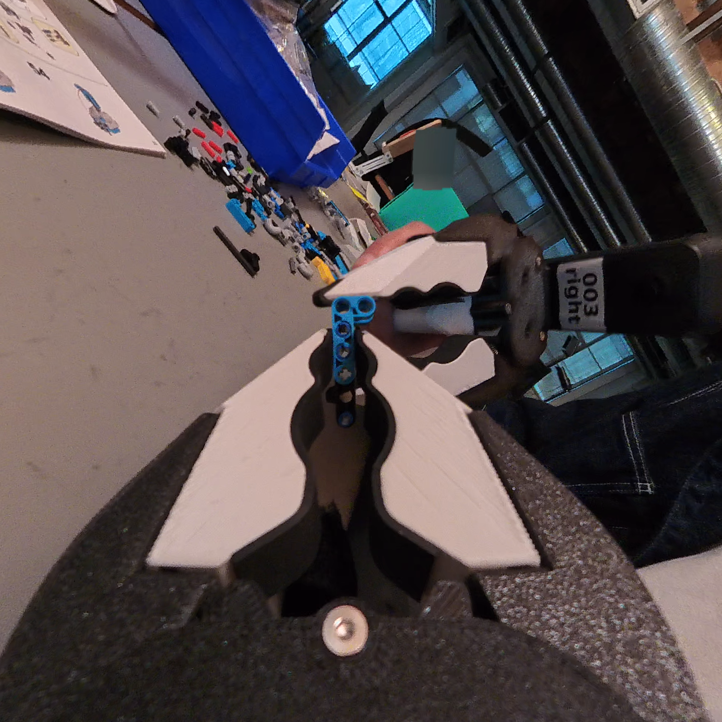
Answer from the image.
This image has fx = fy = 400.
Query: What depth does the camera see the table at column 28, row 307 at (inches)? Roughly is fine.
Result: 6
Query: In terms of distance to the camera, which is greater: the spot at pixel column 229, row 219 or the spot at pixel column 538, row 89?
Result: spot at pixel column 538, row 89
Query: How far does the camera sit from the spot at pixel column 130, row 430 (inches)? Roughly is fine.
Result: 6
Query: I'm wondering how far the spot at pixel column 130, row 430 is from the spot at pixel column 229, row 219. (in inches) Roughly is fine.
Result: 10
